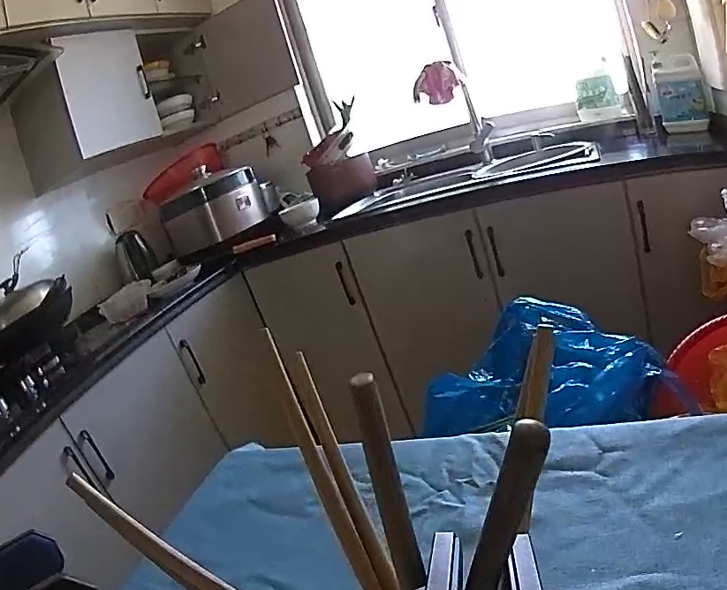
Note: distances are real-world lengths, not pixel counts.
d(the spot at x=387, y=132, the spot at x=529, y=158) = 677 mm
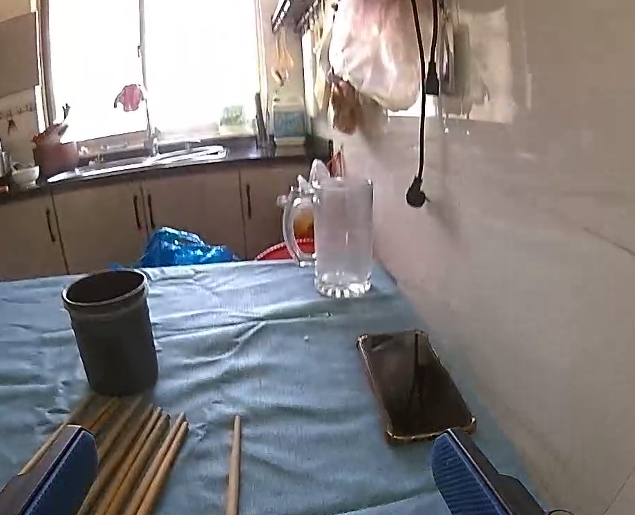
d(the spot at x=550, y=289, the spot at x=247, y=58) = 1939 mm
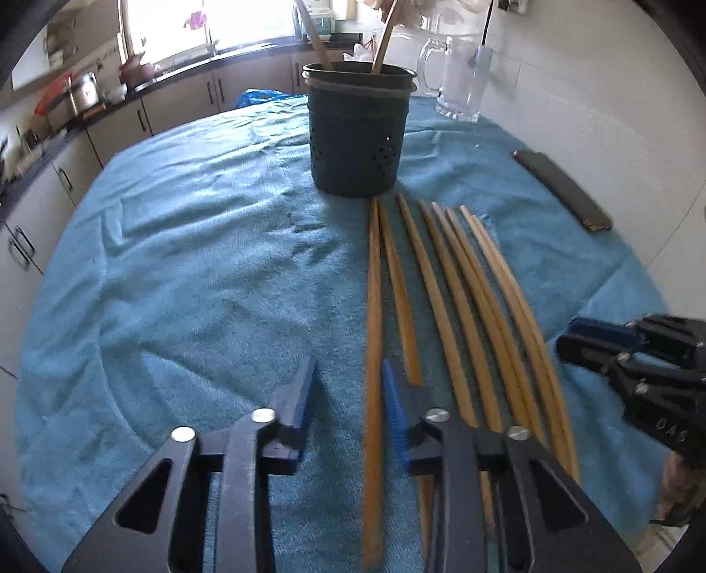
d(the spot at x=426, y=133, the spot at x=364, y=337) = 292 mm
